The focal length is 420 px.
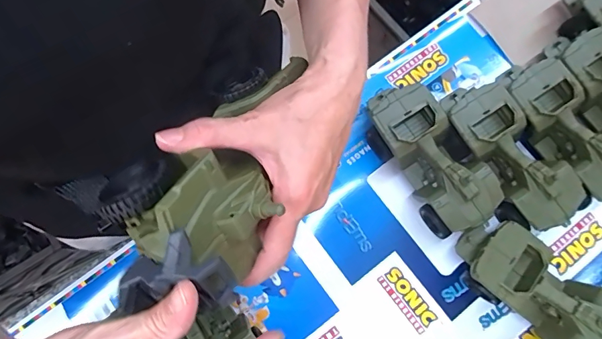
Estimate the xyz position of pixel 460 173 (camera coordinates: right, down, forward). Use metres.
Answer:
(0.173, 0.004, 0.461)

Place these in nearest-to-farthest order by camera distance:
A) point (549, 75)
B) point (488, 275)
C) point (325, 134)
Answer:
point (325, 134), point (488, 275), point (549, 75)

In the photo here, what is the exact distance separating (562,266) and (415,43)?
337 millimetres

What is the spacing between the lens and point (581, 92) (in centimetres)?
50.6

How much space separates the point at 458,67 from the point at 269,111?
41.7 cm

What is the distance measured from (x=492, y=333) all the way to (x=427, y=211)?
0.167 m

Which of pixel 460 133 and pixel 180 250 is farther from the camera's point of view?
pixel 460 133

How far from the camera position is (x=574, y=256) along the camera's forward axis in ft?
1.738

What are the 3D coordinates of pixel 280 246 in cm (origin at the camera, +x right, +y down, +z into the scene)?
(-1.3, 4.7, 25.6)

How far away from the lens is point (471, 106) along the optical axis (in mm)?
494

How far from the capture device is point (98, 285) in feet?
1.612

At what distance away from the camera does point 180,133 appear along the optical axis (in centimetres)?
23.6

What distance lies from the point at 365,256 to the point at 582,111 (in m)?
0.325

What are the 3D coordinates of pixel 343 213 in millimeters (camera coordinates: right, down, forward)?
(52, 55, 529)

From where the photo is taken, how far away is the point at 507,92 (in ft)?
1.648

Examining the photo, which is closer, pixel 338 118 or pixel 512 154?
pixel 338 118

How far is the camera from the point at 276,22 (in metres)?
0.406

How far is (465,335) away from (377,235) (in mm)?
152

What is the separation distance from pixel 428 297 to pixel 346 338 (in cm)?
11.0

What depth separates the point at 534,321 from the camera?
1.613 ft

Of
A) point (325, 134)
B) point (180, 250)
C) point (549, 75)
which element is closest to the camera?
point (180, 250)

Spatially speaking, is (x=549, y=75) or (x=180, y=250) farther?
(x=549, y=75)

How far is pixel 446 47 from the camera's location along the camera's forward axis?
58.5 centimetres
